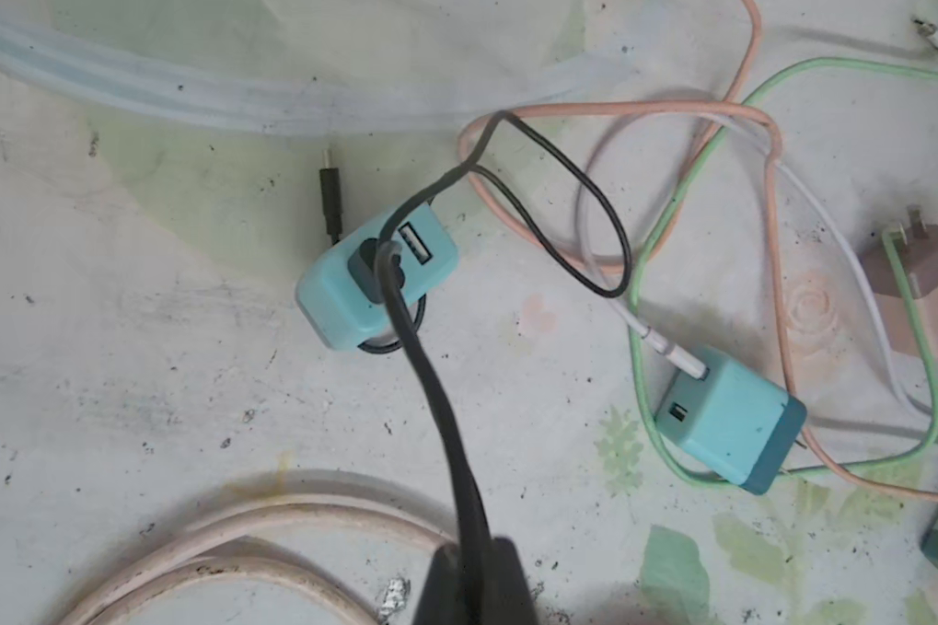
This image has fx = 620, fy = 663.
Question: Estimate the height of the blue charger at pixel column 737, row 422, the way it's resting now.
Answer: 3.0 cm

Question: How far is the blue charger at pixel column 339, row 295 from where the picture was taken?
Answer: 19.6 cm

